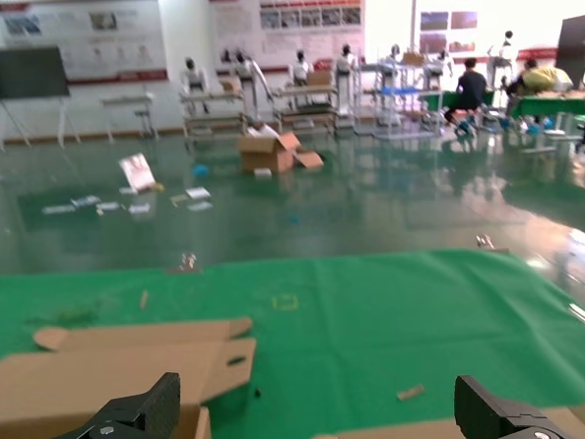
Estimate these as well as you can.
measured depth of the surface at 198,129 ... 262.9 in
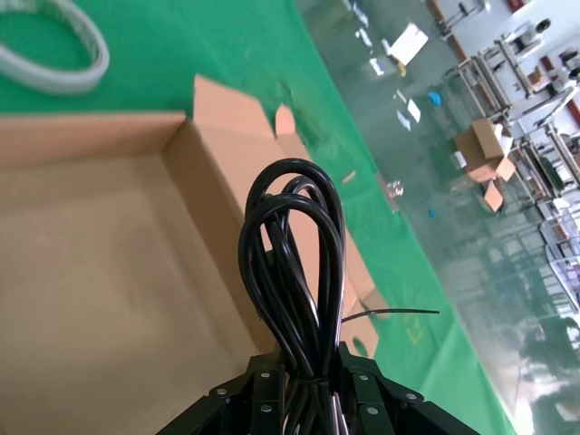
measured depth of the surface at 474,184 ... 162.0 in
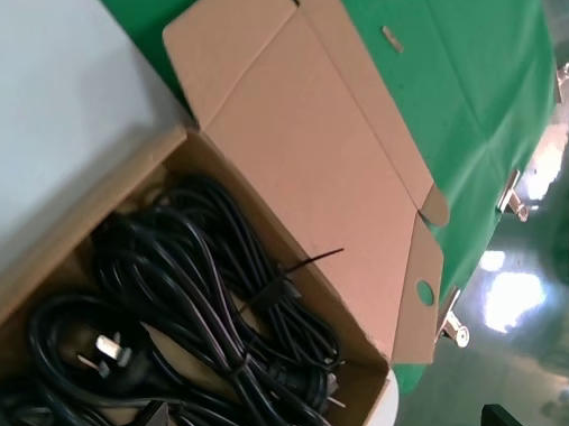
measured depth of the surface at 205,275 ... 9.8 in
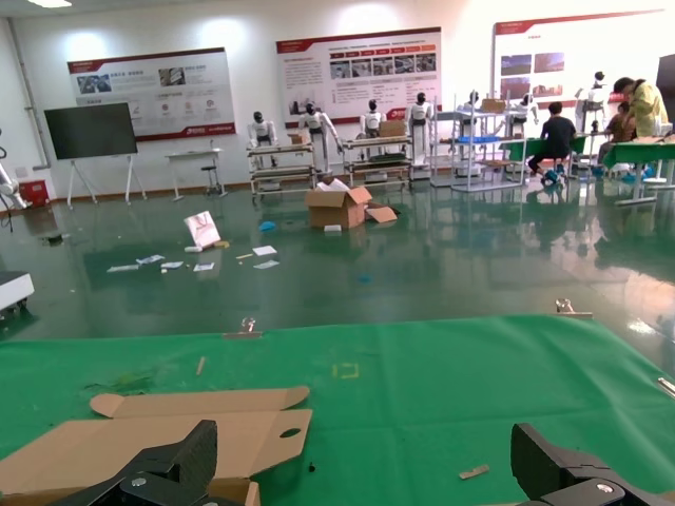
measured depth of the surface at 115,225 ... 213.4 in
